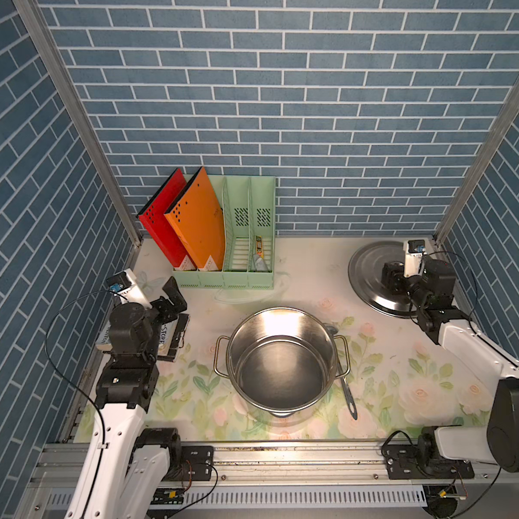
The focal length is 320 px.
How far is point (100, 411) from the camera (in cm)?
48.4
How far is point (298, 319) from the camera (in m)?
0.762
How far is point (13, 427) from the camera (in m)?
0.680
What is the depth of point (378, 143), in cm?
97.1
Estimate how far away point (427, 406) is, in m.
0.839
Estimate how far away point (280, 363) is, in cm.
92.0
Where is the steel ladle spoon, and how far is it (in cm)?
(350, 403), 84.0 cm
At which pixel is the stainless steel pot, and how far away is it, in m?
(281, 362), 0.926 m
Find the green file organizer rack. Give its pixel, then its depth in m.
(243, 201), 1.066 m
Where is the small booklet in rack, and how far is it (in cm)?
(261, 265), 111.9 cm
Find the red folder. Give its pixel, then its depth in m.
(153, 217), 0.887 m
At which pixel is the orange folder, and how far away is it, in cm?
(194, 218), 91.7 cm
